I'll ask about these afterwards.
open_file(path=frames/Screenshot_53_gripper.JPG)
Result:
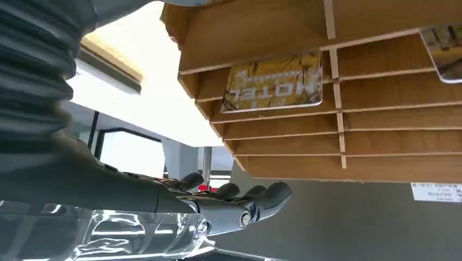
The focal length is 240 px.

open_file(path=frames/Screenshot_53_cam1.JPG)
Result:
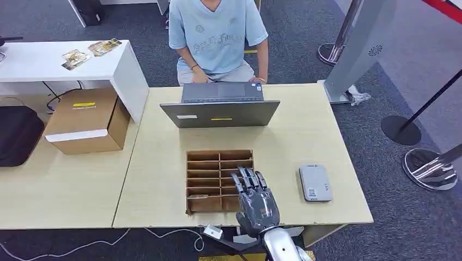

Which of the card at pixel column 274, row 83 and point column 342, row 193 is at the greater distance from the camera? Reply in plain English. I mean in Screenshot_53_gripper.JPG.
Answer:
Point column 342, row 193, it's more distant.
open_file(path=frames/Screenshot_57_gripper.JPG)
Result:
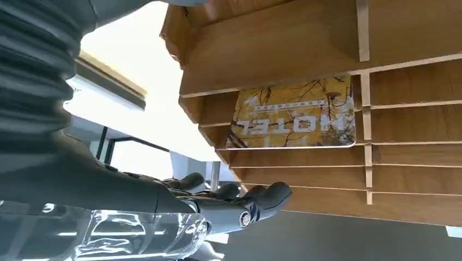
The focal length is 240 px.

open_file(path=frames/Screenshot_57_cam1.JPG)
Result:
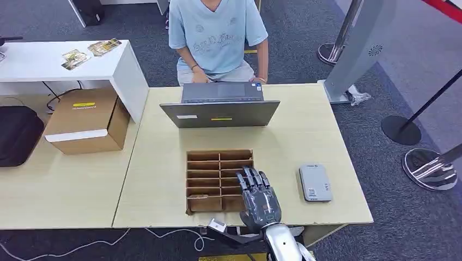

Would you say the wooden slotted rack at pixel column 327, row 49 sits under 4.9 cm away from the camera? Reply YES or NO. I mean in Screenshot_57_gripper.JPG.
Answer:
NO
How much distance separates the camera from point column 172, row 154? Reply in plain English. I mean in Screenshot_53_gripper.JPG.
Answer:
It's about 153.2 cm away.
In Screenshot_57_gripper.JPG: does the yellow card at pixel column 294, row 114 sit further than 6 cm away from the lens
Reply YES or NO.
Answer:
YES
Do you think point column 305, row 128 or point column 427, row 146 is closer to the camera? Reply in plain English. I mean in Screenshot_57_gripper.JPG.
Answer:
Looks like point column 305, row 128.
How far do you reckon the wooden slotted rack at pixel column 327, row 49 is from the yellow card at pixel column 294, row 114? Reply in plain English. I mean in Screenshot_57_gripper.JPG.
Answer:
Estimated: 3.4 cm.
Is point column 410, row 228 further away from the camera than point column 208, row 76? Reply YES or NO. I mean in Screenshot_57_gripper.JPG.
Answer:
YES
